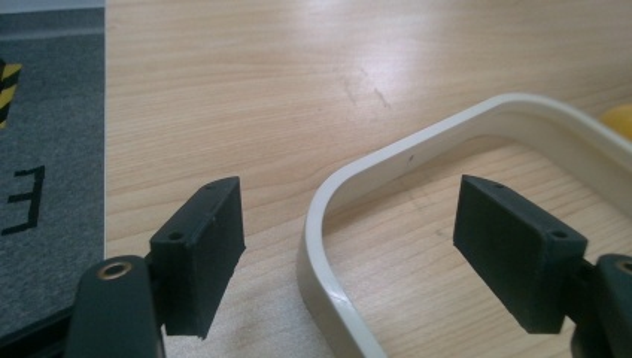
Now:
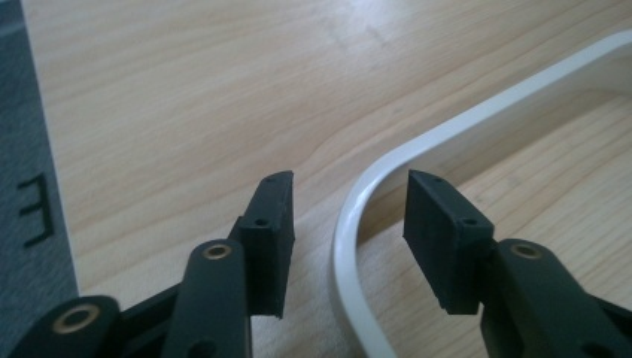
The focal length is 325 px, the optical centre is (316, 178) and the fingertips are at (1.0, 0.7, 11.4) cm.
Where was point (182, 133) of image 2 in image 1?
[213, 138]
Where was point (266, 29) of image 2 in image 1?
[294, 75]
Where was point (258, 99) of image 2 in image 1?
[278, 125]
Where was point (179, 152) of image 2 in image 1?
[207, 152]
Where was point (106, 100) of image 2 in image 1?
[157, 102]
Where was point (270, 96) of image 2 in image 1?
[288, 125]
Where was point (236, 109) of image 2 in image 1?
[259, 129]
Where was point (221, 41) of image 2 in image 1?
[257, 77]
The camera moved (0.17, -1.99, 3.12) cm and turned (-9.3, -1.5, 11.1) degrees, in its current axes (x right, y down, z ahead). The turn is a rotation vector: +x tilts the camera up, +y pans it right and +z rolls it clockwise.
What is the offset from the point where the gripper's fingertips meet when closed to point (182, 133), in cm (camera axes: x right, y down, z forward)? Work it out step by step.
Same point in image 1: (213, 138)
Lens distortion: small
Without the rotation = (213, 138) rotated by (9.3, 1.5, -11.1) degrees = (208, 104)
Disparity in y = 104 - 133 = -29 px
Pixels from centre = 104 - 178 = -74 px
Depth = (focal length × move down - pixels from centre × move ahead) / disparity = (325 × (-1.99) - (-74) × 3.12) / (-29) = (-646.75 - (-230.88)) / (-29) = -415.87 / (-29) = 14.3 cm
Right of the camera = (x - centre x) × depth / focal length = (182 - 316) × 14.3 / 325 = -5.9 cm
Down from the camera = (y - centre y) × depth / focal length = (133 - 178) × 14.3 / 325 = -2.0 cm
Offset = (right, down, depth) - fingertips = (-5.9, -2.0, 14.3) - (1.0, 0.7, 11.4) = (-6.9, -2.7, 2.9) cm
Between the fingers? no
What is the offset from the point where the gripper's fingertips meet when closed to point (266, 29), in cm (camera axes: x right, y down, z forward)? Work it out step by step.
Same point in image 1: (294, 75)
Lens distortion: small
Without the rotation = (294, 75) rotated by (9.3, 1.5, -11.1) degrees = (275, 20)
Disparity in x = 275 - 266 = 9 px, too small to triangulate
Depth ≈ 18.1 cm
Right of the camera = (x - centre x) × depth / focal length = (266 - 316) × 18.1 / 325 = -2.8 cm
Down from the camera = (y - centre y) × depth / focal length = (29 - 178) × 18.1 / 325 = -8.3 cm
Offset = (right, down, depth) - fingertips = (-2.8, -8.3, 18.1) - (1.0, 0.7, 11.4) = (-3.8, -9.0, 6.7) cm
Between the fingers? no
